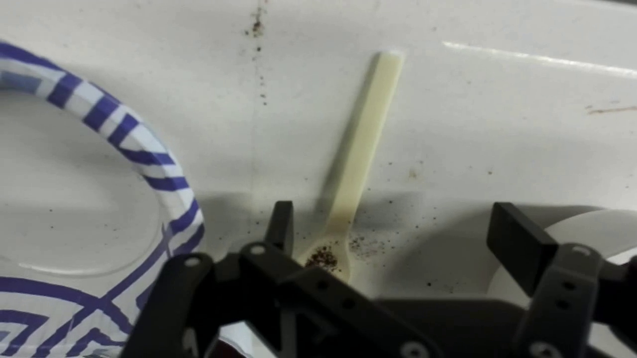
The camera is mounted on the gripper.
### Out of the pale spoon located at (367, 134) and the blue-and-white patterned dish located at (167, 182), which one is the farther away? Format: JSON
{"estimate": "pale spoon"}

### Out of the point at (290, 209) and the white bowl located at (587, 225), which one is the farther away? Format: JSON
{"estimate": "white bowl located at (587, 225)"}

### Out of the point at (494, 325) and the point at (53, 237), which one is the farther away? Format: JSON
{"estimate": "point at (53, 237)"}

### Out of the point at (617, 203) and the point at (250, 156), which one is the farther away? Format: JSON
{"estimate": "point at (617, 203)"}

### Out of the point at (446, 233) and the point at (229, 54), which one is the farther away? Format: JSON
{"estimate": "point at (446, 233)"}

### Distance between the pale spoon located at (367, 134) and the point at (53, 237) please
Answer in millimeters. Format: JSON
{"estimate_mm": 159}

